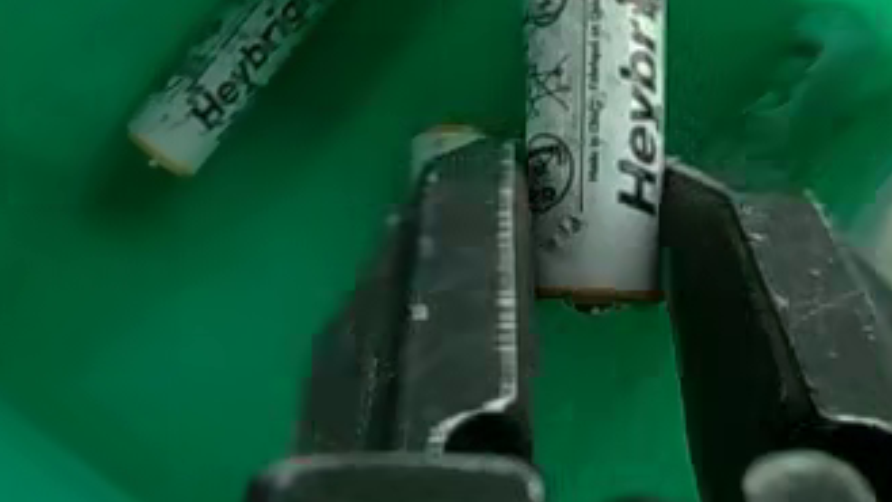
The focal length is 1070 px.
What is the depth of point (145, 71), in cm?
17.9
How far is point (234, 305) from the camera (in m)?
0.18
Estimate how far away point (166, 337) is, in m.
0.18
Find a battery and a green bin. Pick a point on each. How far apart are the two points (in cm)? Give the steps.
Battery: pixel (592, 50), depth ≈ 11.4 cm
Green bin: pixel (69, 408), depth ≈ 17.4 cm
Gap across the image ≈ 9.7 cm
Depth gap = 17.4 - 11.4 = 6.0 cm
Straight-line distance = sqrt(gap across the image^2 + depth gap^2) = sqrt(9.7^2 + 6.0^2) = 11.4 cm
